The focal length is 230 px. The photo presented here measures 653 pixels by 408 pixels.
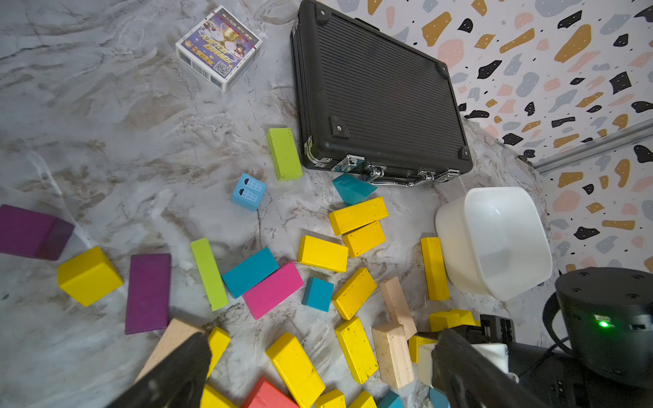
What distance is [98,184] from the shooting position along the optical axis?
20.5 centimetres

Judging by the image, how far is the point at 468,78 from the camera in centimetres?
49.1

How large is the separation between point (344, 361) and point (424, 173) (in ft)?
0.888

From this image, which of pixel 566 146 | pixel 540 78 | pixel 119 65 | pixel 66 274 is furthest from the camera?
pixel 566 146

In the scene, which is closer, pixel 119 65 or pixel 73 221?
pixel 73 221

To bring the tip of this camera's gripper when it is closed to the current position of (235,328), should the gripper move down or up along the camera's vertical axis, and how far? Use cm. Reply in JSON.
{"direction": "down", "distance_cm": 5.8}

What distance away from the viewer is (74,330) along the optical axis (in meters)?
0.178

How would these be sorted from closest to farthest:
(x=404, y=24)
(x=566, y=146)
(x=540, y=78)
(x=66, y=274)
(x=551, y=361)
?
(x=66, y=274) → (x=551, y=361) → (x=404, y=24) → (x=540, y=78) → (x=566, y=146)

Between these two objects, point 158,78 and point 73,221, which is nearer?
point 73,221

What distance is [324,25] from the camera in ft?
0.973

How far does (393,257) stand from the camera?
1.116 feet

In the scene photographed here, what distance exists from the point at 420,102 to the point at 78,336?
464 mm

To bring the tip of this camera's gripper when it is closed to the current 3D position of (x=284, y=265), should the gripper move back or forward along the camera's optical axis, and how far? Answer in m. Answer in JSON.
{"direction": "forward", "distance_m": 0.158}

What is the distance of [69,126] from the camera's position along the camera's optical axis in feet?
0.674

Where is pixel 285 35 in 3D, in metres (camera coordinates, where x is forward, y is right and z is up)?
(0.345, -0.056, 0.249)

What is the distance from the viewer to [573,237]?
61.4 cm

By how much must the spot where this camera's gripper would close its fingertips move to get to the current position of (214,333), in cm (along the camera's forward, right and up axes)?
(9.9, -9.2, -4.6)

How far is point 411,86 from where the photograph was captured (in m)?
0.356

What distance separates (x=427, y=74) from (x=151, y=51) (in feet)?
1.290

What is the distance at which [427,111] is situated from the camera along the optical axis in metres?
0.361

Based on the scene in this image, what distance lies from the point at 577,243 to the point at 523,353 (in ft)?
2.003

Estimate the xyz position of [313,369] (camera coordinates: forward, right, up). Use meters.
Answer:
(0.226, -0.009, -0.145)

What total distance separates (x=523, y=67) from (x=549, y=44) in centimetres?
4.5

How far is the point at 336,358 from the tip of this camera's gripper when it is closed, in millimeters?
205

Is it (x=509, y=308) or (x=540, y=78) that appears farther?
(x=540, y=78)

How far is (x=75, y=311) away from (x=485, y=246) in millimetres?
584

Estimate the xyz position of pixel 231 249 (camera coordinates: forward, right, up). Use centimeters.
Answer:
(24.2, -9.6, -3.7)
